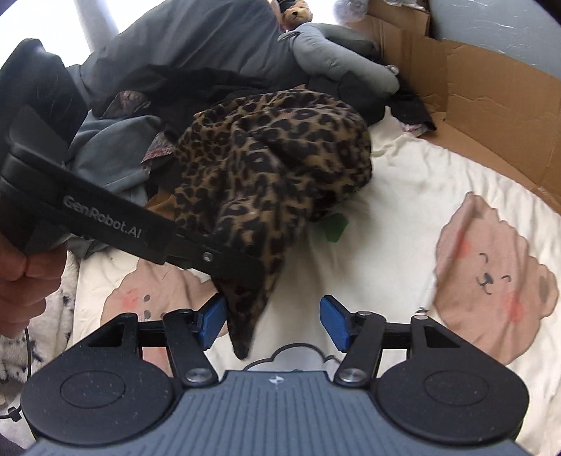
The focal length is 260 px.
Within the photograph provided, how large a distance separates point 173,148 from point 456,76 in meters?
0.640

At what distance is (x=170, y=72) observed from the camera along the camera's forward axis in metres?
0.463

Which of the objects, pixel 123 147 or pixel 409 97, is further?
pixel 409 97

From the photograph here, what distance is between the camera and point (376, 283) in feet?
0.875

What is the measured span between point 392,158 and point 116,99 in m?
0.547

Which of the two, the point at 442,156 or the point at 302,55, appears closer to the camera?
the point at 442,156

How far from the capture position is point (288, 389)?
0.052m

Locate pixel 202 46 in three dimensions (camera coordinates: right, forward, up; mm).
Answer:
(-182, 468, 448)

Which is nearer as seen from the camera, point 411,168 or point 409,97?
point 411,168

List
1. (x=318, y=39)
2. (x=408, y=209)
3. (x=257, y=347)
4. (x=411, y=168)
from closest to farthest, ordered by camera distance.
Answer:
(x=257, y=347) < (x=408, y=209) < (x=411, y=168) < (x=318, y=39)

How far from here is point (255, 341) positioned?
0.847 feet

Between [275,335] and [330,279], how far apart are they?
8.6 cm

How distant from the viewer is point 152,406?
1.64 inches

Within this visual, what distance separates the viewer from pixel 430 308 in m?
0.229

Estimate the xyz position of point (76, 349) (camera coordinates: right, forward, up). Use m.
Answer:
(-0.060, 0.054, -0.033)

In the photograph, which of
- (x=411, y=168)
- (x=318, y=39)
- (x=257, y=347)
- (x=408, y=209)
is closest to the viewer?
(x=257, y=347)

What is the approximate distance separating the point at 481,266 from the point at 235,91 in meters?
0.525

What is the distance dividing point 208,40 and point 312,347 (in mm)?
642

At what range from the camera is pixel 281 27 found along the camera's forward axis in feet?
1.715

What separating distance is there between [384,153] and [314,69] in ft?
0.818

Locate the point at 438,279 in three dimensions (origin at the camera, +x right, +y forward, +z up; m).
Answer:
(0.174, 0.247, -0.045)

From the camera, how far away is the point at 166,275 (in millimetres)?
351

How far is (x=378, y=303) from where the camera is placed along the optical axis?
250 mm
